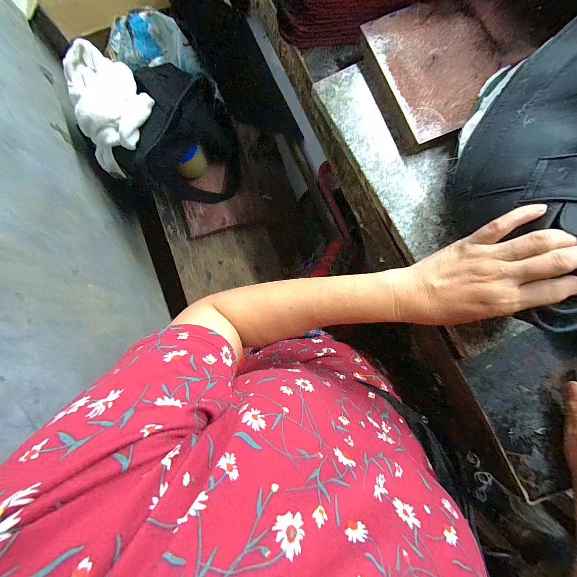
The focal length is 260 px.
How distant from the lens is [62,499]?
10.8 centimetres

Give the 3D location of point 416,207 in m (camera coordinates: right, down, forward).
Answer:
(0.162, -0.103, 0.323)

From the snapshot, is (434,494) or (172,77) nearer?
(434,494)

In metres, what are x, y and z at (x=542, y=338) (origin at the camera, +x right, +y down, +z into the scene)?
(0.313, 0.061, 0.315)

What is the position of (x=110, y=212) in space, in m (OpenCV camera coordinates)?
(-0.432, -0.184, 0.622)

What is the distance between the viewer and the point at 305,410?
22.9 centimetres

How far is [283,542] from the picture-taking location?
0.429 feet

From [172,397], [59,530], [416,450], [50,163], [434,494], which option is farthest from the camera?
[50,163]

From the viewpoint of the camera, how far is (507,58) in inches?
12.52

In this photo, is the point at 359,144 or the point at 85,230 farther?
the point at 85,230

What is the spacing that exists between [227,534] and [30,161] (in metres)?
0.63

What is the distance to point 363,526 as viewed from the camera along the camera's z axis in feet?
0.54

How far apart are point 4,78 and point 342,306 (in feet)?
2.31

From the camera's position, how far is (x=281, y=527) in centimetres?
13.6

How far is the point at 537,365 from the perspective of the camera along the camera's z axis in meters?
0.31

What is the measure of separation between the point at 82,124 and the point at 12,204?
229 mm

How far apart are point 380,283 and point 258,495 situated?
0.20 m

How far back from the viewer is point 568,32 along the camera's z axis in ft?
0.76

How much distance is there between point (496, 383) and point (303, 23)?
548 mm

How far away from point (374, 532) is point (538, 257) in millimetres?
234

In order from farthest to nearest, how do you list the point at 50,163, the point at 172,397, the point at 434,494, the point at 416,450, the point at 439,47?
1. the point at 50,163
2. the point at 439,47
3. the point at 416,450
4. the point at 434,494
5. the point at 172,397

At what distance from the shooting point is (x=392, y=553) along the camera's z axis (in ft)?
0.53

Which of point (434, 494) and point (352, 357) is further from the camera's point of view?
point (352, 357)
